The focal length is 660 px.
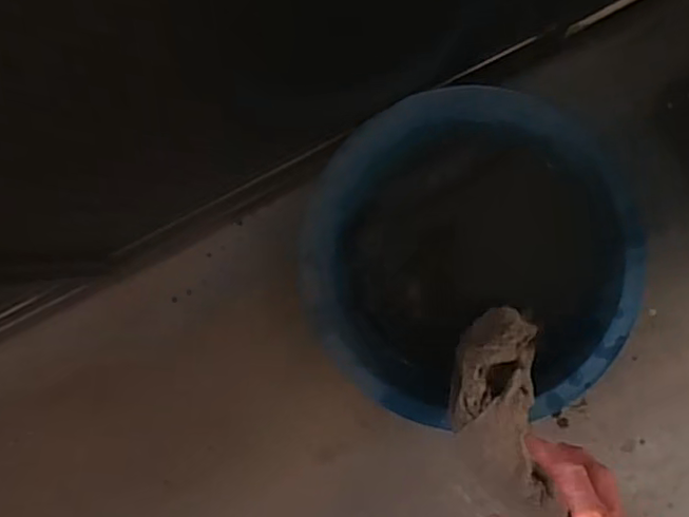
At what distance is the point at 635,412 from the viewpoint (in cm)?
83.7

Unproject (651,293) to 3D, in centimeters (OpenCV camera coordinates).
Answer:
(39.1, 4.5, 82.4)

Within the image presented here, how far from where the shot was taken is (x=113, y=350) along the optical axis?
105.0 centimetres

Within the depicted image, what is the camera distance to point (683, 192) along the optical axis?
799 mm

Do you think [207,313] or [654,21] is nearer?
[654,21]

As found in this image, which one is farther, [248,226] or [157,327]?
[157,327]

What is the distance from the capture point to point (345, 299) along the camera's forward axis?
0.80m

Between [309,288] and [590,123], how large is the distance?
1.212 ft

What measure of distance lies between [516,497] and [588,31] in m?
0.55

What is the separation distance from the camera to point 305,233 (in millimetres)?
770

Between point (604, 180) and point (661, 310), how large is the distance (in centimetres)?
21.4

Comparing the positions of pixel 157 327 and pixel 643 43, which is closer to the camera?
pixel 643 43

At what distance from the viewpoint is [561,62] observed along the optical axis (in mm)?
805

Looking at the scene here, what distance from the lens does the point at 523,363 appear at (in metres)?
0.71

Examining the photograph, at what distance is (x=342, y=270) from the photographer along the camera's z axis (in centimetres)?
80.1

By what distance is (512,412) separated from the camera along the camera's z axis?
595 millimetres

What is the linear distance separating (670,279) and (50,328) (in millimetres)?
882

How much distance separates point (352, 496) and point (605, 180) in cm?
52.7

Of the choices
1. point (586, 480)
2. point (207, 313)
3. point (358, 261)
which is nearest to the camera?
point (586, 480)

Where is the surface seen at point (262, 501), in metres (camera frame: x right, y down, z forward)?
(-0.130, 0.385, 1.046)

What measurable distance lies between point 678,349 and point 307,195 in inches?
20.20

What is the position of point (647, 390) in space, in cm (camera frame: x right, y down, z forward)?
(39.1, 17.1, 83.5)

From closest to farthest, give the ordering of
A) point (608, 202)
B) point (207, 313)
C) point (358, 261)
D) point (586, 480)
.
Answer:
point (586, 480) → point (608, 202) → point (358, 261) → point (207, 313)
